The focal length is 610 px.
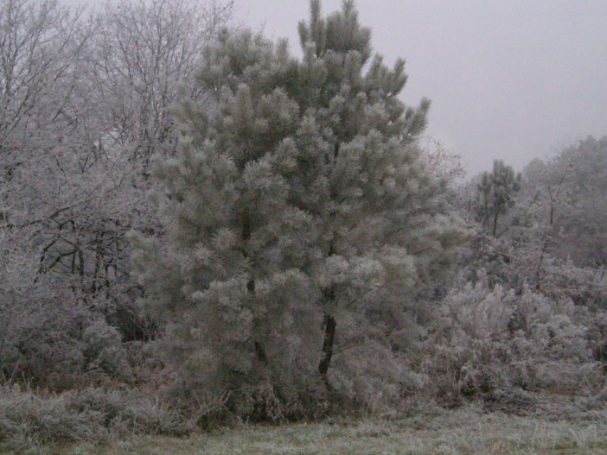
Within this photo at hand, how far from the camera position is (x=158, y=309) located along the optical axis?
730cm

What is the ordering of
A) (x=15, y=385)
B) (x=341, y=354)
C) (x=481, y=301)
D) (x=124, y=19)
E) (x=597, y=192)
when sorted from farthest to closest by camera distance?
(x=597, y=192) > (x=124, y=19) > (x=481, y=301) > (x=341, y=354) > (x=15, y=385)

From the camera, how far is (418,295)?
1022cm

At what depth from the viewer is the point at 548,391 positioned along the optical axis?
29.9 ft

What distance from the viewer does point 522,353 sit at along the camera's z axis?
9.74 m

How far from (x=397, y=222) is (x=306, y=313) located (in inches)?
68.6

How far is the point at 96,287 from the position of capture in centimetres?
1073

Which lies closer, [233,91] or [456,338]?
[233,91]

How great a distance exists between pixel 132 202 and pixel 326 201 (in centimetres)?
385

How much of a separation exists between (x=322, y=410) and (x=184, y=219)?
113 inches

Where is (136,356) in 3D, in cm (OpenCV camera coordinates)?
(-287, 221, 1040)

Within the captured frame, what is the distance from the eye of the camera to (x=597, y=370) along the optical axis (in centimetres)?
952

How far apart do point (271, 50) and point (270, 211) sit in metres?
2.10

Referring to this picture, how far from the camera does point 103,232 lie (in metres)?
10.8

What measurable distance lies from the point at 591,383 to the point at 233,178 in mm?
6440

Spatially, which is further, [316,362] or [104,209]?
[104,209]

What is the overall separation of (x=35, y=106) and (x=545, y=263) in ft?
33.8

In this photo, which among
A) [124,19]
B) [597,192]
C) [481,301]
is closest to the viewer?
[481,301]

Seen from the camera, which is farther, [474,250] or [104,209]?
[474,250]

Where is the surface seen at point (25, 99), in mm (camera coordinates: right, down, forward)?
(-4276, -1969, 9355)

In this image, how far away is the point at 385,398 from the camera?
787 centimetres

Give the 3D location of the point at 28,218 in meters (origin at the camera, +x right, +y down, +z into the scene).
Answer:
(-3.73, -0.13, 8.23)

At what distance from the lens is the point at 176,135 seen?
12099mm
